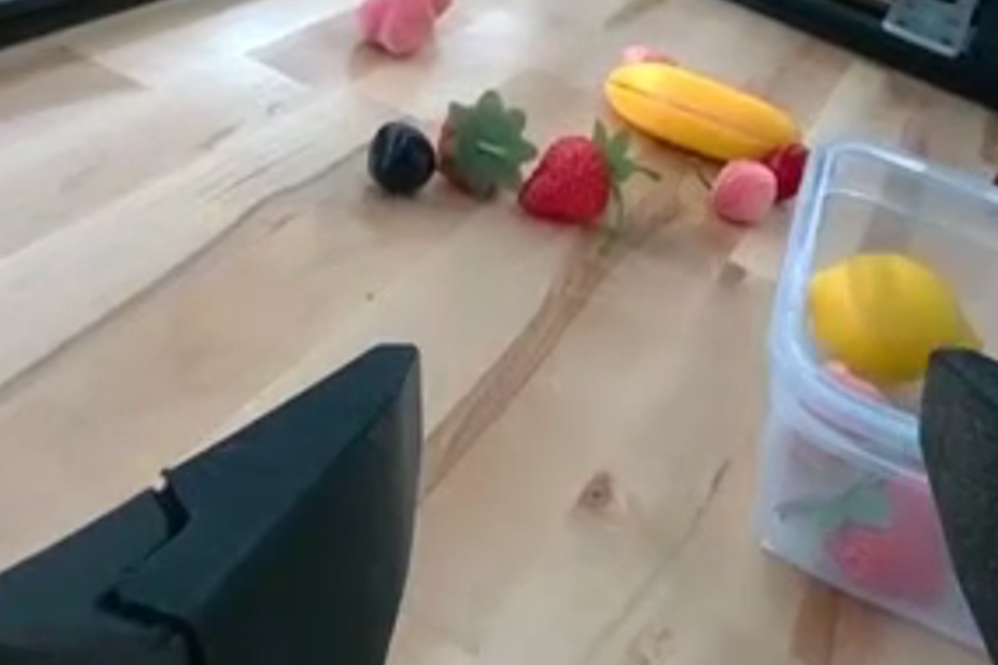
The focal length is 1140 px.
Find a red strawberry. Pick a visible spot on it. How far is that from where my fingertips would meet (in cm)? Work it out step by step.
Where the fingertips would meet: at (678, 397), depth ~ 11.0 cm
Red strawberry: at (583, 169), depth ~ 45.0 cm
Forward = object depth - fingertip depth = 45.0 - 11.0 = 34.0 cm
Right of the fingertips ~ -0.6 cm
Down from the fingertips ~ -3.1 cm
Straight-line distance = sqrt(forward**2 + right**2 + down**2) = sqrt(34.0**2 + (-0.6)**2 + (-3.1)**2) = 34.1 cm
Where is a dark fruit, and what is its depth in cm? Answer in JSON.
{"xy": [404, 162], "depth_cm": 43.4}
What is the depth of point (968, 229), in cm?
41.8
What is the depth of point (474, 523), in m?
0.306
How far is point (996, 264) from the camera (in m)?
0.444
